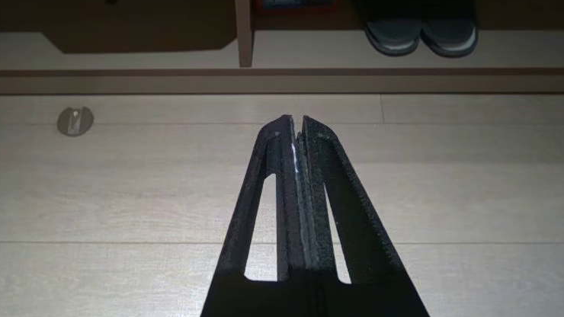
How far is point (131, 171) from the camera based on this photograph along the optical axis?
75.1 cm

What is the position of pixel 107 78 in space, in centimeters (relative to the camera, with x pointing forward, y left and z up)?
(76.0, 27.5, 12.6)

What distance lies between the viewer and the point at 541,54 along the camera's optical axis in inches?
30.53

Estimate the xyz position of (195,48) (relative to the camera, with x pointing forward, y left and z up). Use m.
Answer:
(0.761, 0.135, 0.171)

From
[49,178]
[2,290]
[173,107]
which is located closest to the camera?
[2,290]

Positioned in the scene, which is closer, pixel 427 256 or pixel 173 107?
pixel 427 256

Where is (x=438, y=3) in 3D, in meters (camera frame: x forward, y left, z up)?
(0.772, -0.239, 0.238)

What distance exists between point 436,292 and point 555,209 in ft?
0.753

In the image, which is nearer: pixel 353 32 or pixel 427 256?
pixel 427 256

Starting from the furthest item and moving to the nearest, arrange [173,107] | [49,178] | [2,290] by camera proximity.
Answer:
1. [173,107]
2. [49,178]
3. [2,290]

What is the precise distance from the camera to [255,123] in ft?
2.560

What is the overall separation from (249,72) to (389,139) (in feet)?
0.792

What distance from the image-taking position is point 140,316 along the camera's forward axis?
2.163 feet

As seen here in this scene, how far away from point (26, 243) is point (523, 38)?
81.1cm

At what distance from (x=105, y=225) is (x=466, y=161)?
554 millimetres

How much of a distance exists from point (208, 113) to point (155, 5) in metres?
0.195

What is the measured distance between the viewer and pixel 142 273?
68.4 centimetres

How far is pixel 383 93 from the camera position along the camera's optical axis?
822 mm

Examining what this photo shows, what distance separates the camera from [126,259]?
2.271 feet

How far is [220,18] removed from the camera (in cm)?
78.4

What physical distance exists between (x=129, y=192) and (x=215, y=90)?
213 mm

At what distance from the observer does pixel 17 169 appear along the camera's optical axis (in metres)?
0.745
